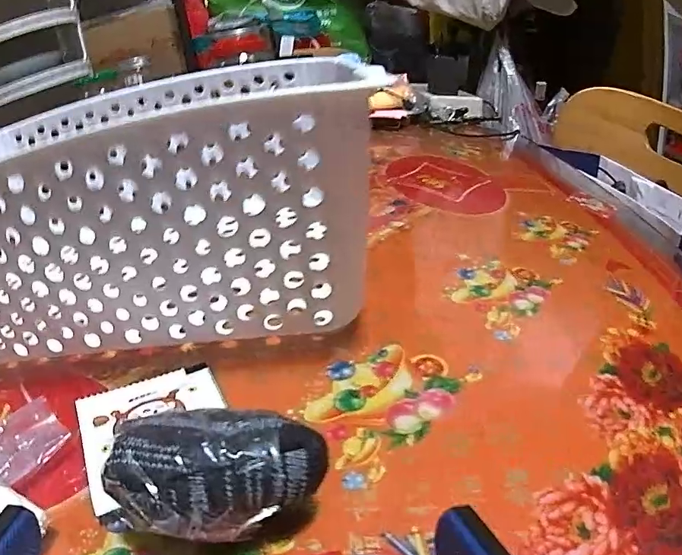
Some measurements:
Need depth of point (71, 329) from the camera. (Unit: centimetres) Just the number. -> 20.3
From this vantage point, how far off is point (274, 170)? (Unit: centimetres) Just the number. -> 17.3
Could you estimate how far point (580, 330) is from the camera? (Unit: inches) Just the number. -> 9.6
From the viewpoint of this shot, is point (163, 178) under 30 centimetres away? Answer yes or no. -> Yes
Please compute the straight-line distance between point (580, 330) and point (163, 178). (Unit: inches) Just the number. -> 8.9
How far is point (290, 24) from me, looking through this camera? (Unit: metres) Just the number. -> 1.039
